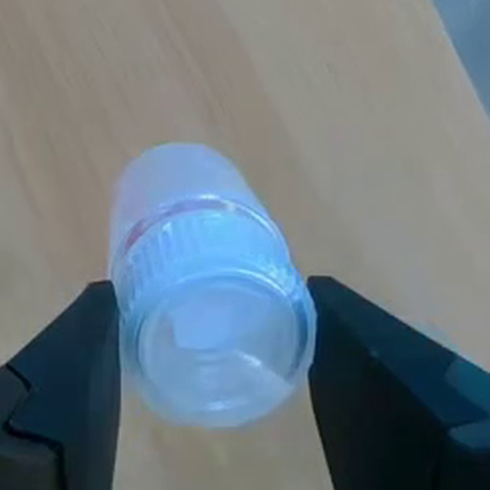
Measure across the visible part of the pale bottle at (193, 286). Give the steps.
True size ≈ 2.8 cm
Edge pixels: (116, 297), (297, 272)
Apparent size = sqrt((297 - 116)^2 + (297 - 272)^2) = 183 px
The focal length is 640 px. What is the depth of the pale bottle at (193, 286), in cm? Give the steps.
Distance = focal length * true size / apparent size = 640 * 2.8 / 183 = 9.8 cm
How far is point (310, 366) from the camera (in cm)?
9.4
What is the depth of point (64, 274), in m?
0.18
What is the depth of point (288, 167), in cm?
19.2
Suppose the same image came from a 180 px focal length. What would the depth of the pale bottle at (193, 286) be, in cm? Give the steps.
Distance = focal length * true size / apparent size = 180 * 2.8 / 183 = 2.8 cm
